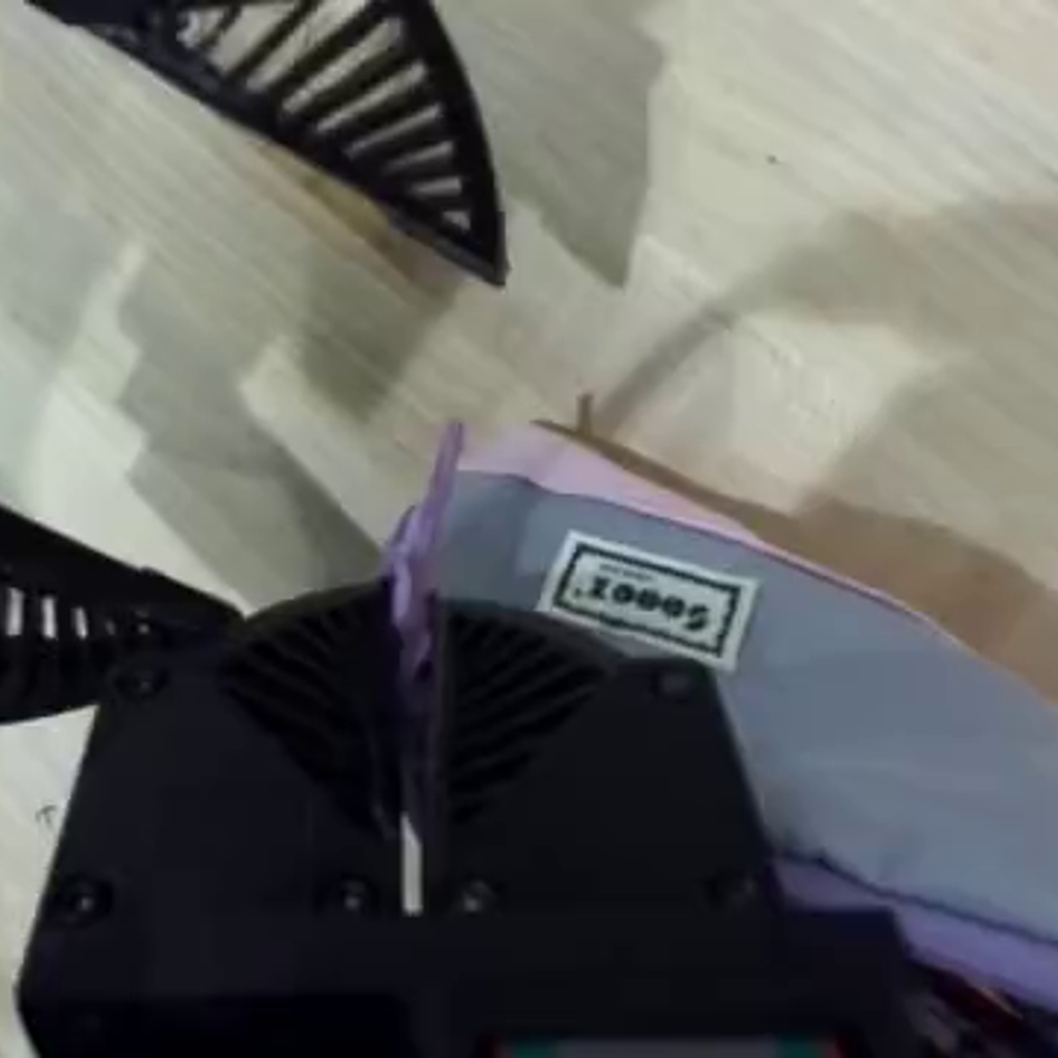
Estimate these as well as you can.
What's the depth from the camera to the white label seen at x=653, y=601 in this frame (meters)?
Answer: 0.208
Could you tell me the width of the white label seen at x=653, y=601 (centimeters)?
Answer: 1.7
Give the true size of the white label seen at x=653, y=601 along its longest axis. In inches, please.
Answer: 1.5
